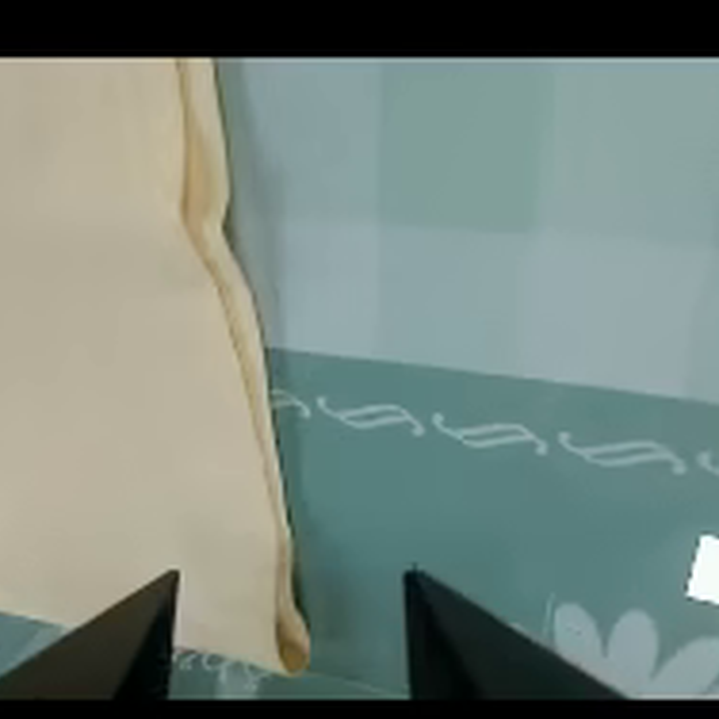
Estimate the distance from the camera to point (36,590). Measure in cm. Reply in plain English.
About 33.9 centimeters from the camera.
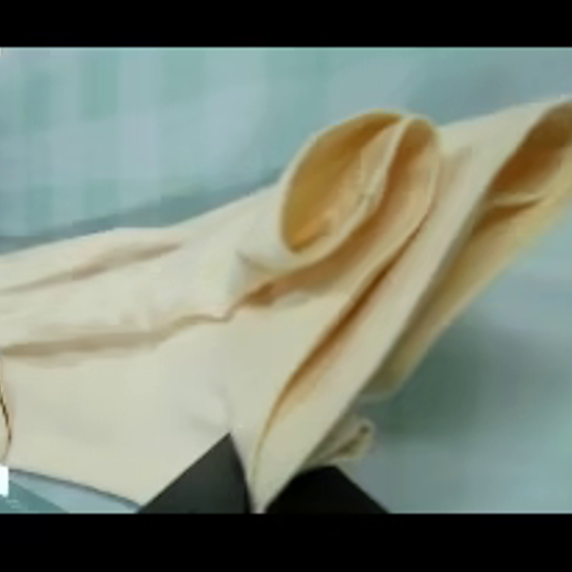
Estimate the distance from the camera to point (176,201). Measure in cm. Reply in plain English.
About 35.0 centimeters from the camera.
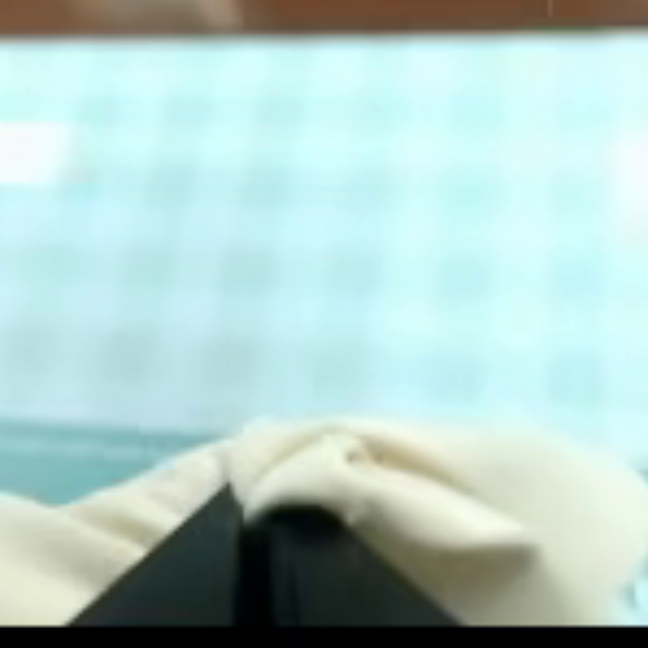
Estimate the distance from the camera to point (84,306). Measure in cm. Reply in plain English.
About 74.8 centimeters from the camera.
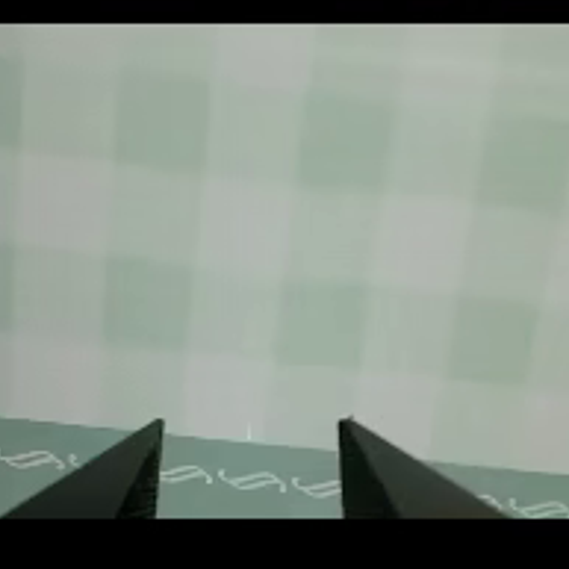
Estimate the distance from the camera to point (346,252). Measure in cm. Reply in plain English.
About 31.7 centimeters from the camera.
